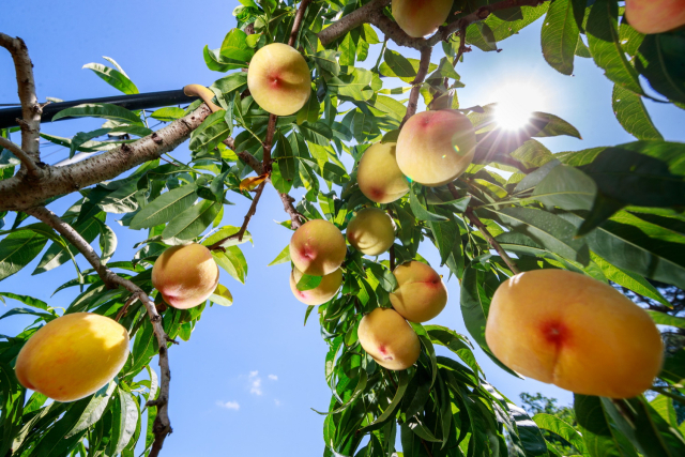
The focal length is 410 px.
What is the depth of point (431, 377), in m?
0.53
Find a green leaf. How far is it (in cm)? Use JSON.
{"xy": [100, 112], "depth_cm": 47.7}
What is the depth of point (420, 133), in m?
0.37
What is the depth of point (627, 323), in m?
0.26
